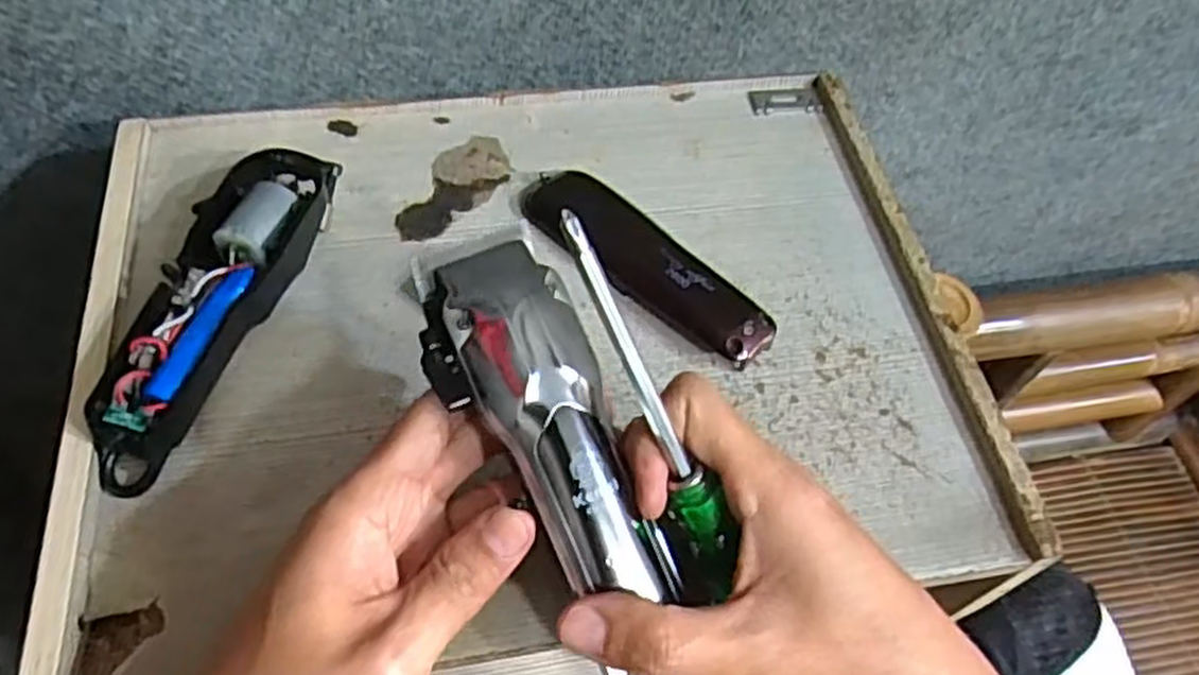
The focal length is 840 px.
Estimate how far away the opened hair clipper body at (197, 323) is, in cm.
37.7
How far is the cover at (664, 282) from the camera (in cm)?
41.6
